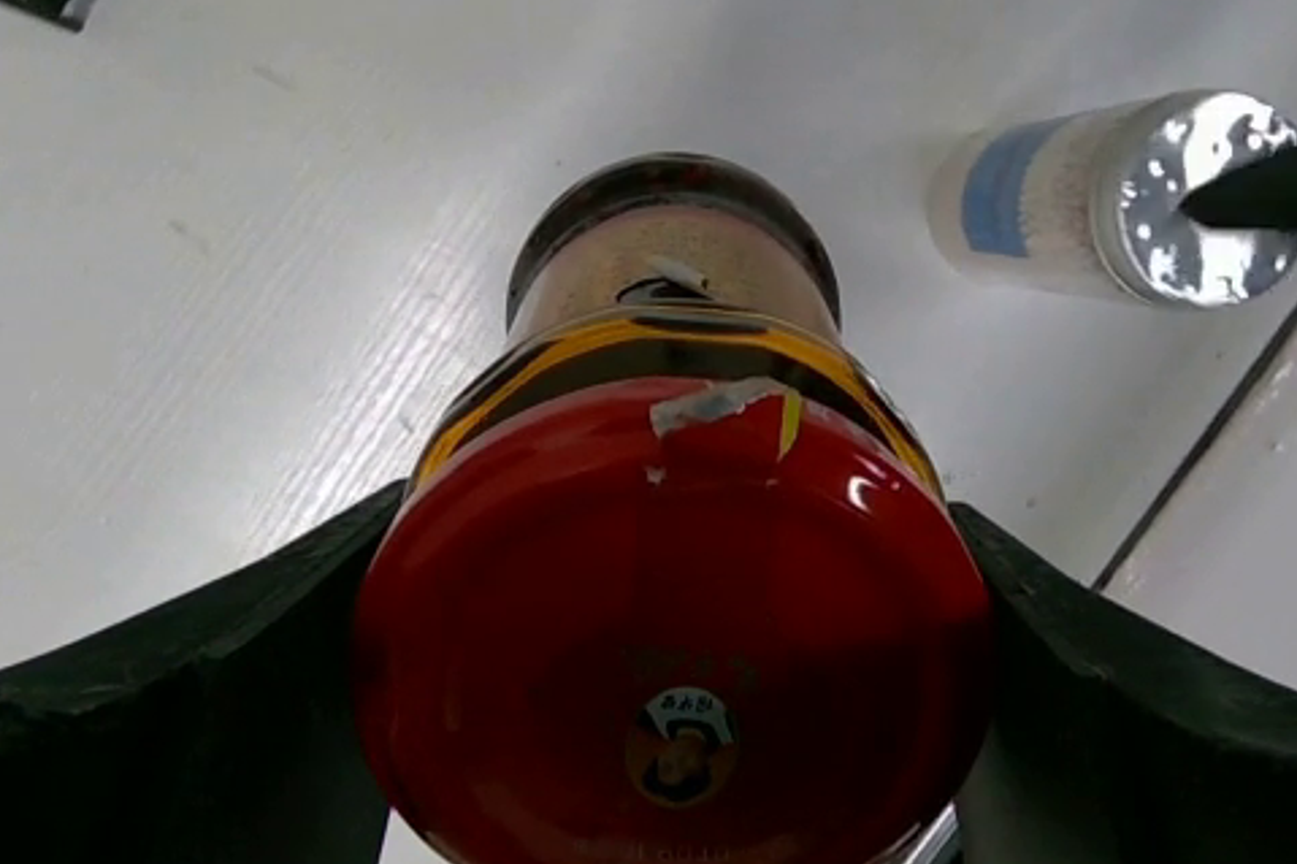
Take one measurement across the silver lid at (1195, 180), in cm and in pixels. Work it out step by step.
Actual span ~ 5.5 cm
Endpoints: (1191, 93), (1202, 306)
Span in pixels = sqrt((1202 - 1191)**2 + (306 - 93)**2) = 213 px
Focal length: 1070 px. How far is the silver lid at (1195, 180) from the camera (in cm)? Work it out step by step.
Distance from the camera = focal length * actual span / span in pixels = 1070 * 5.5 / 213 = 27.6 cm
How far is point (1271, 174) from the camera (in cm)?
16.5
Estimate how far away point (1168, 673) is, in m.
0.084
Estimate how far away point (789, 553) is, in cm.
10.0
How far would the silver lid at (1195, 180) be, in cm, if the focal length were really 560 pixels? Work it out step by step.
Distance from the camera = focal length * actual span / span in pixels = 560 * 5.5 / 213 = 14.5 cm
